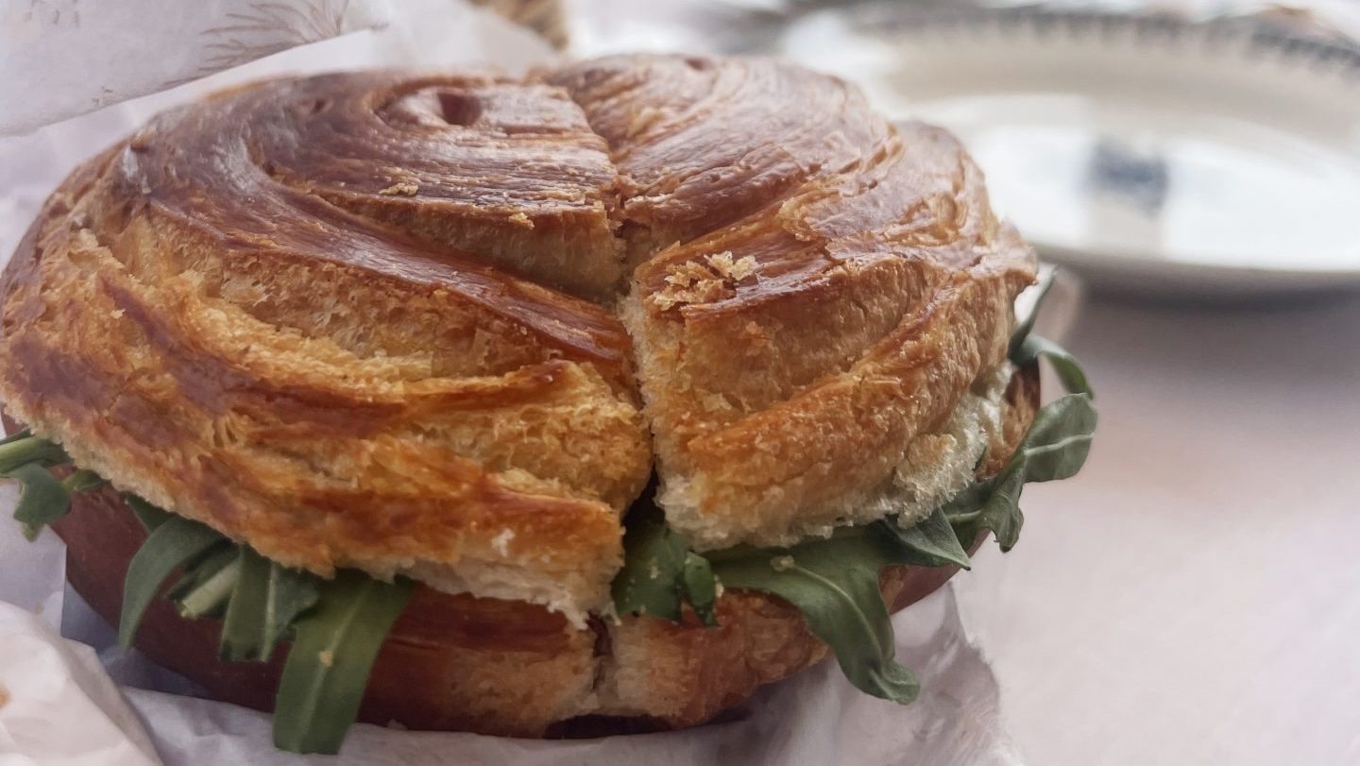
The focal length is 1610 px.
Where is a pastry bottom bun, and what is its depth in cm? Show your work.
Position in the image: (510, 638)
Edge pixels: (110, 622), (976, 549)
Apparent size = √((976 − 110)² + (622 − 549)²) = 869 px
Physical size ≈ 10.5 cm
Depth = focal length × physical size ÷ apparent size = 1610 × 10.5 ÷ 869 = 19.5 cm
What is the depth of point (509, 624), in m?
0.188
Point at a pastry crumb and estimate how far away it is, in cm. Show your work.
Position in the image: (704, 280)
Edge pixels: (652, 298), (755, 262)
Apparent size = √((755 − 652)² + (298 − 262)²) = 109 px
Physical size ≈ 1.4 cm
Depth = focal length × physical size ÷ apparent size = 1610 × 1.4 ÷ 109 = 20.7 cm
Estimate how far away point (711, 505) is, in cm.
18.9
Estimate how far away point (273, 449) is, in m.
0.188
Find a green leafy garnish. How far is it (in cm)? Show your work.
Position in the image: (838, 600)
Edge pixels: (762, 549), (920, 685)
Apparent size = √((920 − 762)² + (685 − 549)²) = 208 px
Physical size ≈ 2.5 cm
Depth = focal length × physical size ÷ apparent size = 1610 × 2.5 ÷ 208 = 19.4 cm
